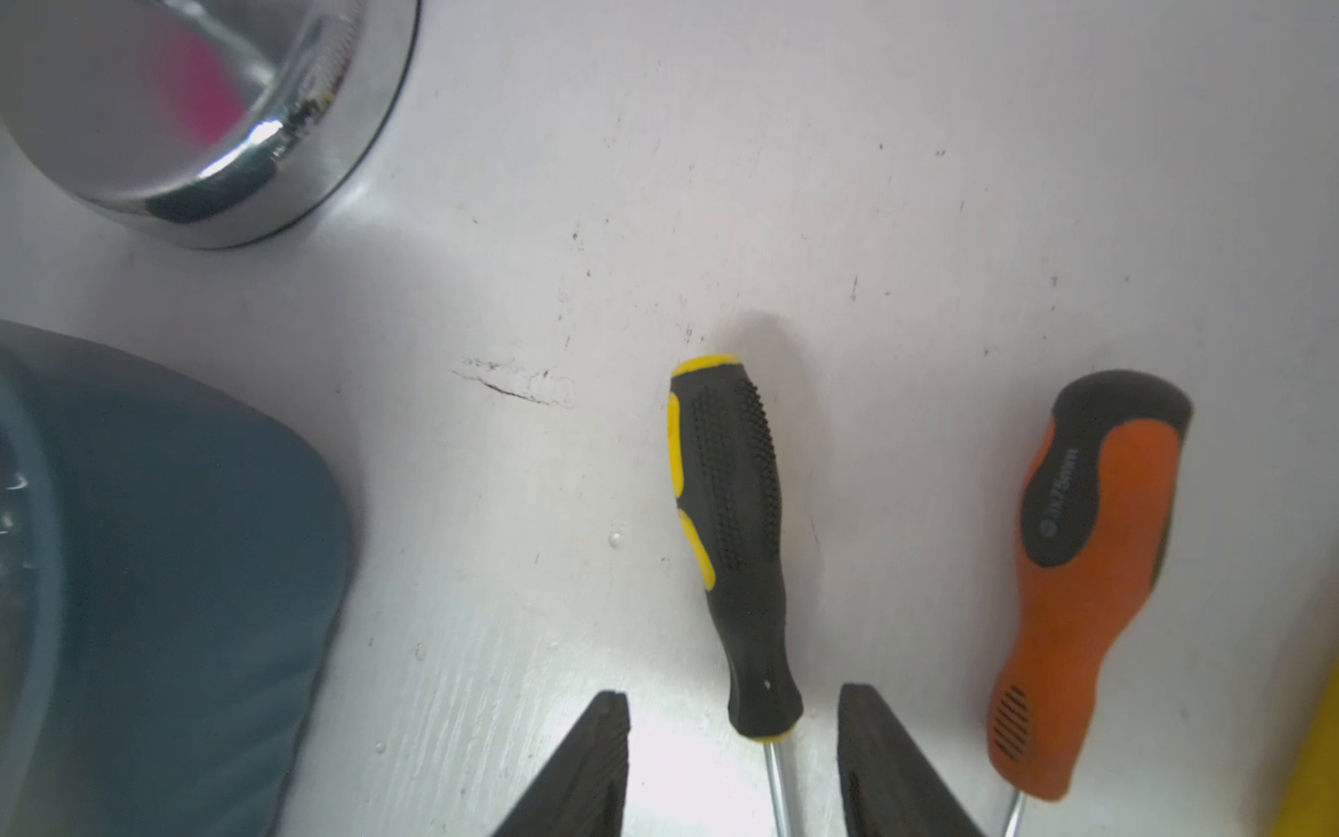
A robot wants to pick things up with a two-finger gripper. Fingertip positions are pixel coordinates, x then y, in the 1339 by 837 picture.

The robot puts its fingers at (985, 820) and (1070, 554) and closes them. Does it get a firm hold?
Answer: No

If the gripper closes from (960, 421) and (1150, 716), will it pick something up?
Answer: Yes

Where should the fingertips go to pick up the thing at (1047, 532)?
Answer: [[951, 550], [1157, 602]]

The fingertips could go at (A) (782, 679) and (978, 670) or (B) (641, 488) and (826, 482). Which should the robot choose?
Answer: B

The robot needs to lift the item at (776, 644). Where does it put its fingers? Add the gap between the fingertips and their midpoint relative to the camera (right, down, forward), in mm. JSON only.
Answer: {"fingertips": [[651, 548], [828, 534]], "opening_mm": 47, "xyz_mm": [10, 26, 123]}

